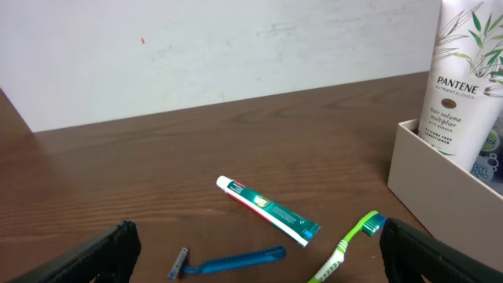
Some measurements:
[request] Horizontal direction for moving the toothpaste tube at x=299, y=228 to the white Pantene tube at x=464, y=99? (left/right)
[reply] right
[request] Will moving the gripper forward by 30 cm overshoot the toothpaste tube at x=299, y=228 at the fingertips? True or false?
[reply] true
[request] With respect to the image's vertical axis, is the toothpaste tube at x=299, y=228 displaced down or up from the white Pantene tube at x=464, y=99?
[reply] down
